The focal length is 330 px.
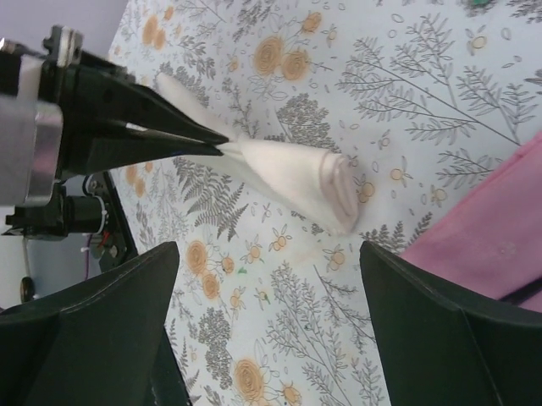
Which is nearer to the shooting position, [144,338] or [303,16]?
[144,338]

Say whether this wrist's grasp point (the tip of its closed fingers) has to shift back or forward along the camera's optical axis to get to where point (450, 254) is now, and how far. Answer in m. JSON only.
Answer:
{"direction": "forward", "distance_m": 0.053}

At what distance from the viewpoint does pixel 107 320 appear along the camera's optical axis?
0.281 feet

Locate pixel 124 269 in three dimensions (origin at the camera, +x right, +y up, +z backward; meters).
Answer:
(-0.047, -0.020, -0.106)

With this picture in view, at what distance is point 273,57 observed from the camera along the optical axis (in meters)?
0.330

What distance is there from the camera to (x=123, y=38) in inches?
22.63

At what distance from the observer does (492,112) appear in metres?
0.203

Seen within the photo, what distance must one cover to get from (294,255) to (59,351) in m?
0.242

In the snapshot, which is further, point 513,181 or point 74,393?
point 513,181

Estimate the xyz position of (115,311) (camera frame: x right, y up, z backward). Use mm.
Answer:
(-43, -29, -90)

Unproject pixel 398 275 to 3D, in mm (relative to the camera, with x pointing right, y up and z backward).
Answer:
(40, -22, -104)

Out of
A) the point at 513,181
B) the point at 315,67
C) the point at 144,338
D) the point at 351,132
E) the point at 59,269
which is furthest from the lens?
the point at 59,269

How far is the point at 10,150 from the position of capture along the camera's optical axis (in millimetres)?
119

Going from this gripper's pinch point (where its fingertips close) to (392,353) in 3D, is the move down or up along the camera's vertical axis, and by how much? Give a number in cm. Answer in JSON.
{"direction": "down", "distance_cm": 3.0}

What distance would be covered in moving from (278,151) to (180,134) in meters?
0.070

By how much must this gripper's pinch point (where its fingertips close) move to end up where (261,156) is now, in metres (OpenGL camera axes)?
(-0.006, 0.055, -0.088)

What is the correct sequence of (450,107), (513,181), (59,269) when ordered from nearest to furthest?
(513,181) → (450,107) → (59,269)

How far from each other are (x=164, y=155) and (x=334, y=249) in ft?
0.492

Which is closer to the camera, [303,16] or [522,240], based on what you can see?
[522,240]

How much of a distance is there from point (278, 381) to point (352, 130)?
0.233 meters

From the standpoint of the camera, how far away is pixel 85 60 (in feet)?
0.633

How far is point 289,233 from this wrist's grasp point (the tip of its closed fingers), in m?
0.157

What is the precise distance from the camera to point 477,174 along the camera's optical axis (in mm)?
207

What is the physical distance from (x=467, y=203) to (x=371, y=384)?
14.9 cm

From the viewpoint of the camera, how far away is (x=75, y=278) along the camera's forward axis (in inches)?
26.34

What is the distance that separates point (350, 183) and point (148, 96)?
0.471ft

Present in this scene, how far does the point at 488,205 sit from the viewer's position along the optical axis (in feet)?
0.615
